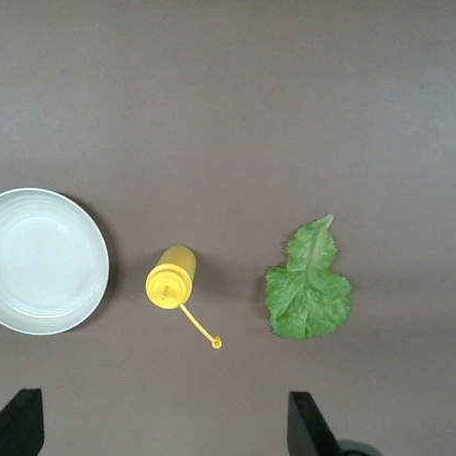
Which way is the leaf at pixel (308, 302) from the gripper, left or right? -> right
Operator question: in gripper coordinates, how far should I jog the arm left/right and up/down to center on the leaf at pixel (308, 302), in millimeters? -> 160 right and 54 down
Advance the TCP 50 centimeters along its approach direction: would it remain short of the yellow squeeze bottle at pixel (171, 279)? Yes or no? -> no
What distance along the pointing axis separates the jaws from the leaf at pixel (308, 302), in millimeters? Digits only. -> 379
